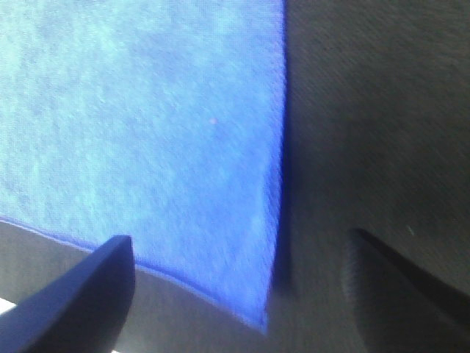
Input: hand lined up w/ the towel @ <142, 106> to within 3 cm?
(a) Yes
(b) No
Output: (b) No
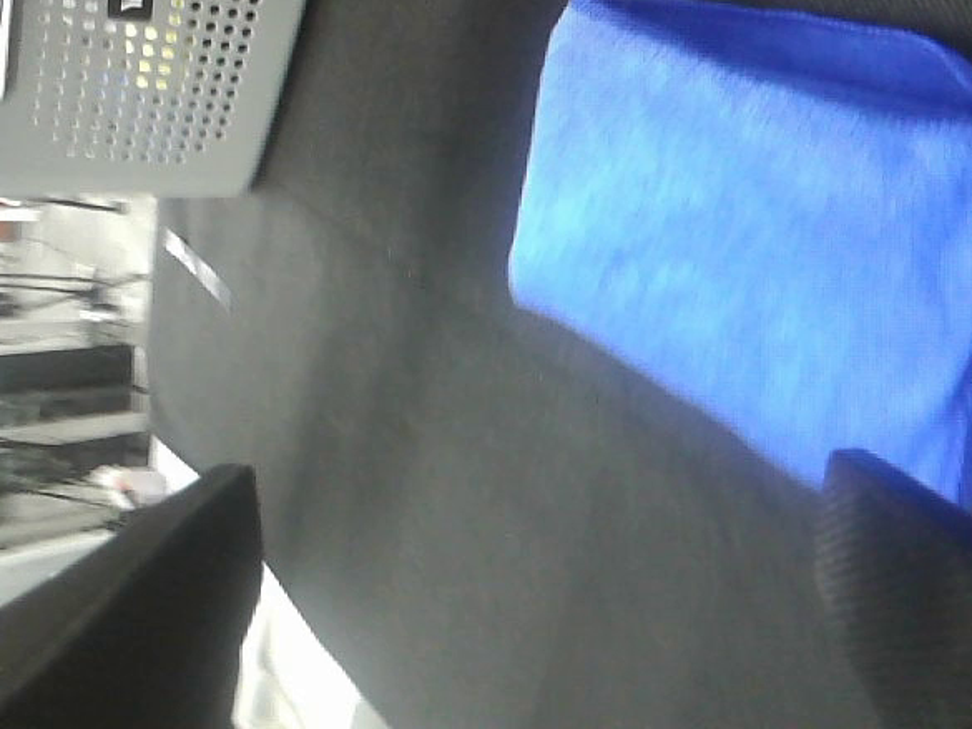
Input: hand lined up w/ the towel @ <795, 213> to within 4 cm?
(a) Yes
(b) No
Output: (b) No
